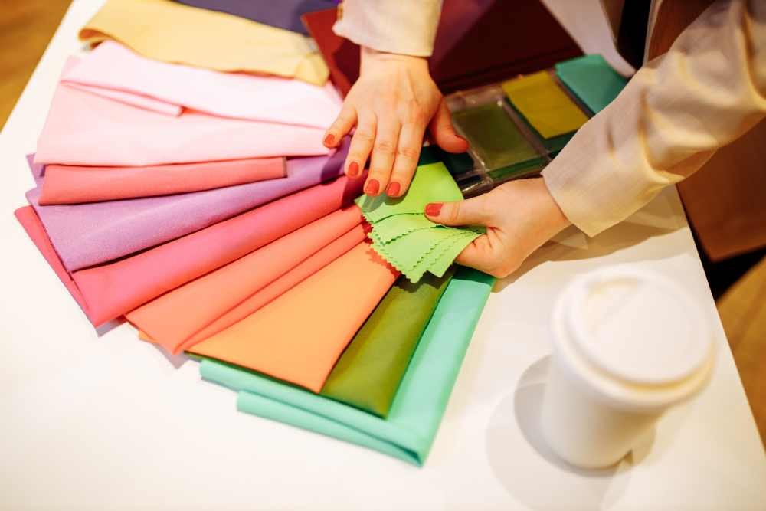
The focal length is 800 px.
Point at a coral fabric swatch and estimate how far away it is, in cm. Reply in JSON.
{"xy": [198, 252], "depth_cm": 62.9}
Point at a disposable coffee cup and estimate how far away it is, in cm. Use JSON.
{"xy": [620, 362], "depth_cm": 46.1}
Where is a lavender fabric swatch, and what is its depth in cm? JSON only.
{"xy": [162, 212], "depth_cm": 65.1}
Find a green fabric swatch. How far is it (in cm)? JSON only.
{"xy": [411, 391], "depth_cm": 57.6}
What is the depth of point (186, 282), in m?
0.63
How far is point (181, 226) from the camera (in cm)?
65.1
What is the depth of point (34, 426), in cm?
57.6
